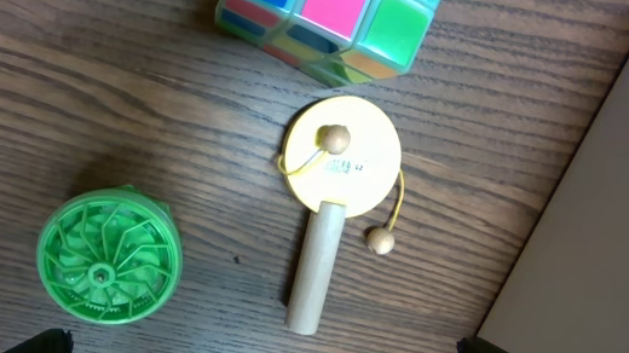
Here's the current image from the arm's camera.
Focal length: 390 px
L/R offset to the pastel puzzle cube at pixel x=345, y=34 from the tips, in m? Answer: It's 0.022m right.
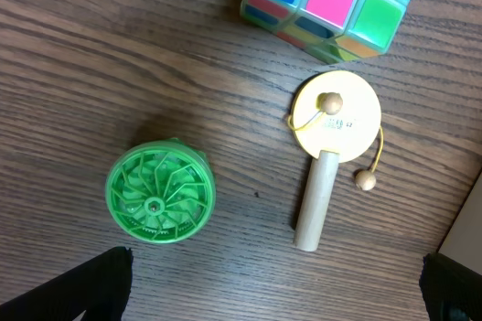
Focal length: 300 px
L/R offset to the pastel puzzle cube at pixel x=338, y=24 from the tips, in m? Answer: It's 0.022m right.
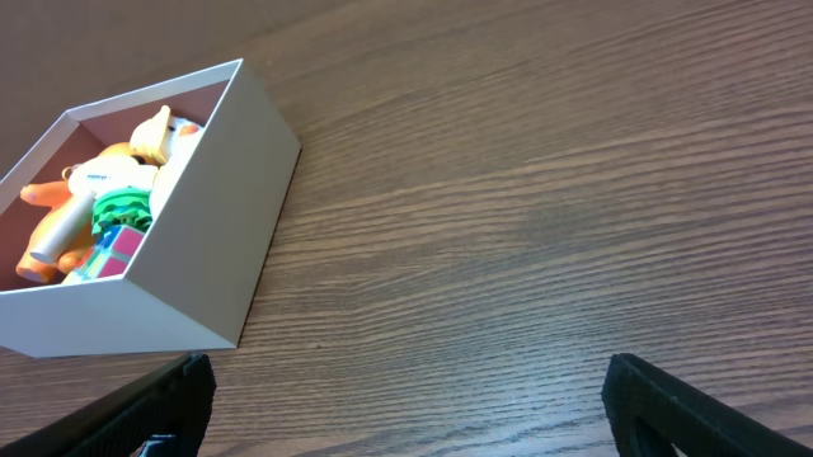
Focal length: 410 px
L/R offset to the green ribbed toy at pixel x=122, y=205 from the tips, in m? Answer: It's 0.201m left.
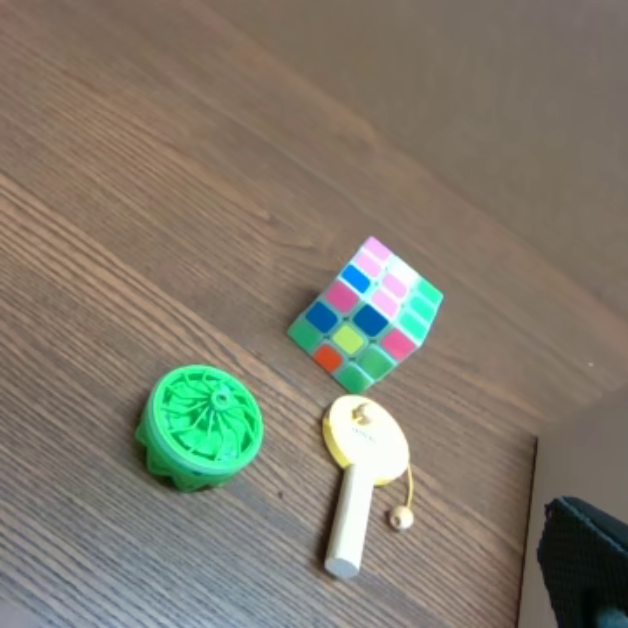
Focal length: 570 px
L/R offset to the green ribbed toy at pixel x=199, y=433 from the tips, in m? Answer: It's 0.028m left.
